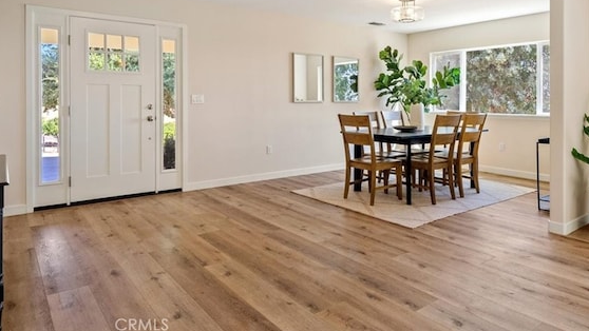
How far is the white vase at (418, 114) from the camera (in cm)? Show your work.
Edges: (418, 103), (419, 128)
Real size ≈ 31.7 cm
Size in pixels = √((419 - 418)² + (128 - 103)²) = 25 px
Focal length ≈ 390 px
Distance from the camera = focal length · real size / size in pixels = 390 · 31.7 / 25 = 494.5 cm
